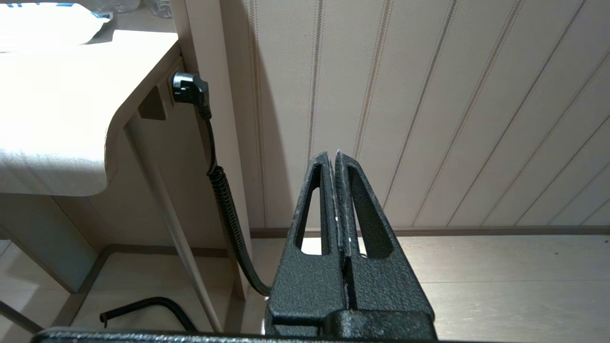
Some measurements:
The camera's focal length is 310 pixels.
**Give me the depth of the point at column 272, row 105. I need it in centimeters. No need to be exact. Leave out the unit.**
70

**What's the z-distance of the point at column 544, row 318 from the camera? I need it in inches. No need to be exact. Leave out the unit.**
37

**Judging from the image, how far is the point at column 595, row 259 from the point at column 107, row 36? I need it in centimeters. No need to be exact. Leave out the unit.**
153

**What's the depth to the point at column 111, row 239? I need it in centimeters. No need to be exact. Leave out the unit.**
106

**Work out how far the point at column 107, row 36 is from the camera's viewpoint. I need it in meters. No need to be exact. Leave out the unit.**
0.35

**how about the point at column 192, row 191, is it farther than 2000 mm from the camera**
No

